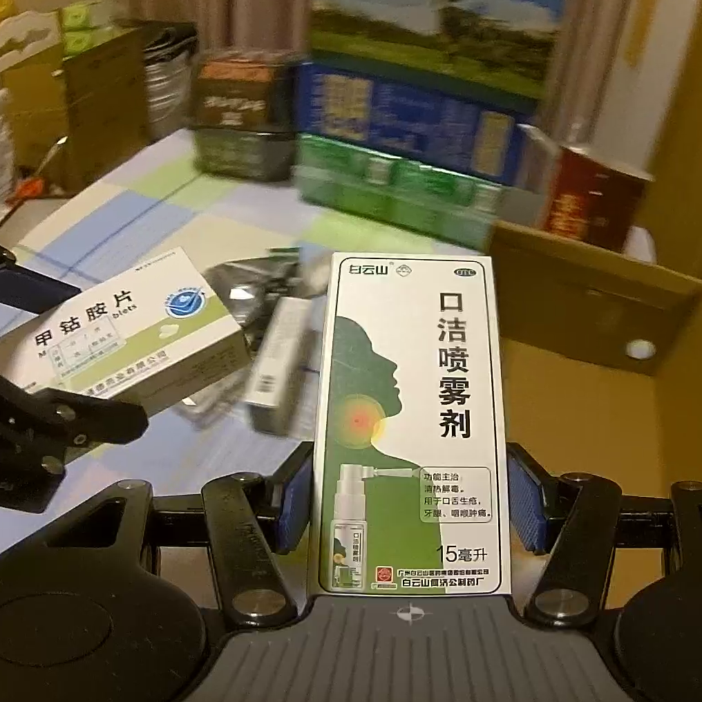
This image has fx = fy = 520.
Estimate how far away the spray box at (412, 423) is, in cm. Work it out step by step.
Actual size ≈ 4.9 cm
Opposite edges: (317, 425), (503, 423)
Size in pixels = √((503 − 317)² + (425 − 423)²) = 186 px
Depth = focal length × actual size / size in pixels = 520 × 4.9 / 186 = 13.7 cm
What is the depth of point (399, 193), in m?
0.601
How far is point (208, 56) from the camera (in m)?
0.585
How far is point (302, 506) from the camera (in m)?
0.112
